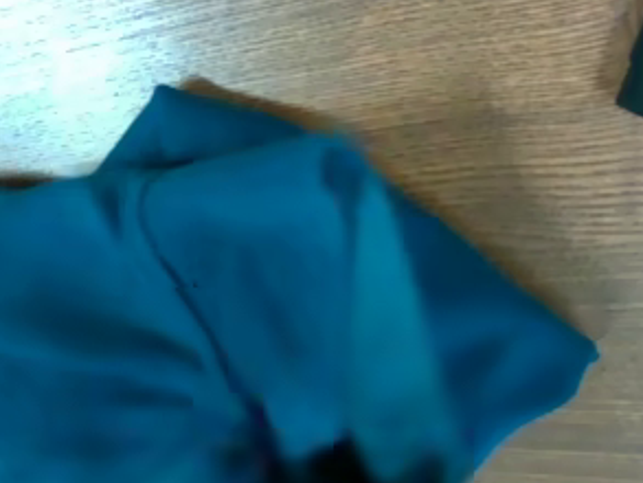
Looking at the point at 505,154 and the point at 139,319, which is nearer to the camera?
the point at 505,154

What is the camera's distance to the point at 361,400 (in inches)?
10.51

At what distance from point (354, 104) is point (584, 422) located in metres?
0.16

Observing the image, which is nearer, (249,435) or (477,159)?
(477,159)

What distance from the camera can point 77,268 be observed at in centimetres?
29.2

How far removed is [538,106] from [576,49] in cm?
2.3

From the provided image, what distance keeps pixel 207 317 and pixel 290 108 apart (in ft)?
0.29

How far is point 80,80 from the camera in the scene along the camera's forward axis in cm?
30.0

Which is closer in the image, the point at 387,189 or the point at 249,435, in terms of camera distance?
the point at 387,189

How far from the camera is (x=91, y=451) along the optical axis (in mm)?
312

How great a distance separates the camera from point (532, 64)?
0.824 feet

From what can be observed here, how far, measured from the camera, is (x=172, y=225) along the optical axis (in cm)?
27.2

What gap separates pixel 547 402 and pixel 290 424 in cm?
10.0

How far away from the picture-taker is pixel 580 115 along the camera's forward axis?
0.25 m

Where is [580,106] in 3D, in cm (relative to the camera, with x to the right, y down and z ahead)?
(9.1, -4.8, 25.1)

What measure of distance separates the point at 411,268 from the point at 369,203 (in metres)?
0.03

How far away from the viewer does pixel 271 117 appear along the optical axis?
0.922 feet

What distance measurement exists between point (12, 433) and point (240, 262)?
0.452 feet

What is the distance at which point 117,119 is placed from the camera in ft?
0.99

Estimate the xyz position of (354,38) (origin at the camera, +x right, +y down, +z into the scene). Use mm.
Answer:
(12, -75, 264)

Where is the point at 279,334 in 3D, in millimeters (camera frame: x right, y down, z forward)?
(-16, 36, 276)
